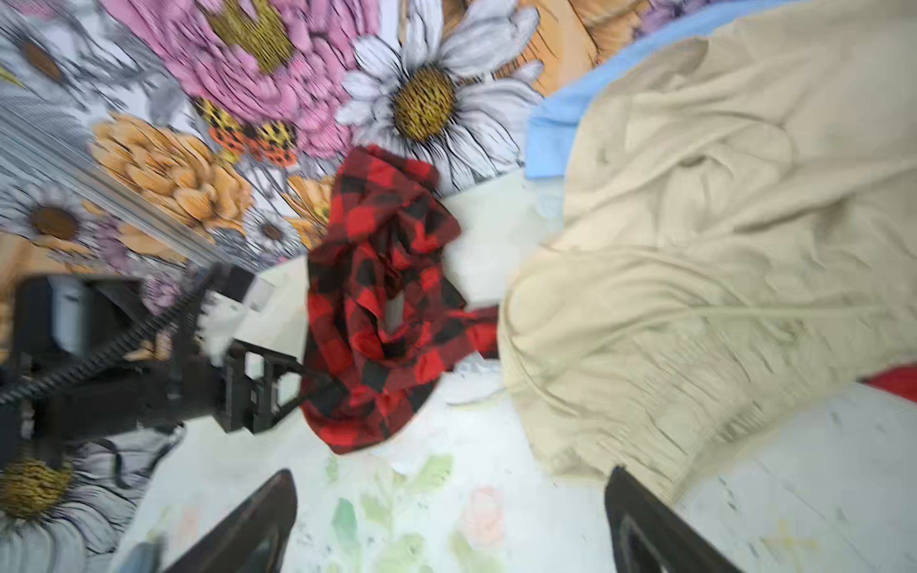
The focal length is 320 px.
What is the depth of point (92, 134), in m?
0.552
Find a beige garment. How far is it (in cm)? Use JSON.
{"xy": [718, 293], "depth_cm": 21.8}
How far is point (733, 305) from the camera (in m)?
0.216
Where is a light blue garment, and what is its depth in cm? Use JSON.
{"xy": [555, 118], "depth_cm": 42.3}
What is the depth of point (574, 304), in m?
0.271
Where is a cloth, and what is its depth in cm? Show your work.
Pixel: (377, 257)
Edge pixels: (396, 431), (408, 159)
Size in pixels = √((408 - 396)² + (431 - 159)²) = 272 px
True size ≈ 37.9 cm
Distance from the camera = focal length · true size / size in pixels = 320 · 37.9 / 272 = 44.6 cm
